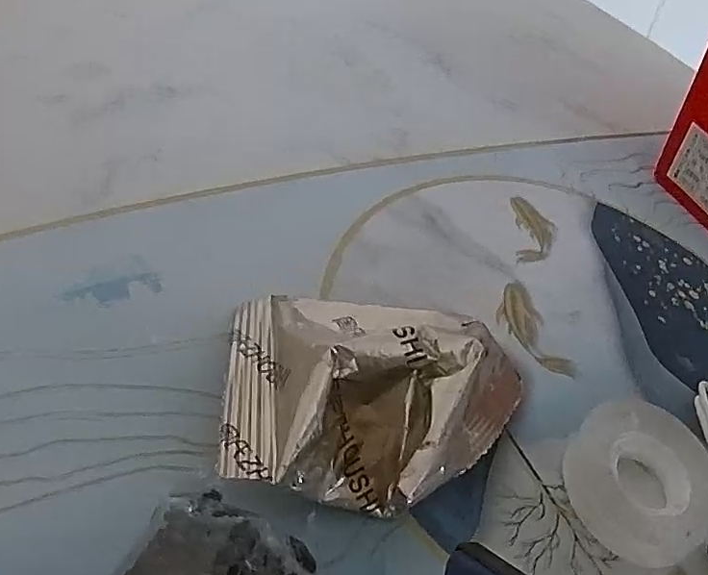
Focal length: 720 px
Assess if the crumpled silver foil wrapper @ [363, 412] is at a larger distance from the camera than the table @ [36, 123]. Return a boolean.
False

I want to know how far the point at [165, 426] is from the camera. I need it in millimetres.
205 mm.

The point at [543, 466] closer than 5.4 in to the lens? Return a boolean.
False

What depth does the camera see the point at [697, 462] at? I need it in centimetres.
23.4 cm.

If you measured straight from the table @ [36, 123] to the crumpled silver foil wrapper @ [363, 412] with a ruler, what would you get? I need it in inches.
8.8 in.

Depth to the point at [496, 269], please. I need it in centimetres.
30.1 cm.

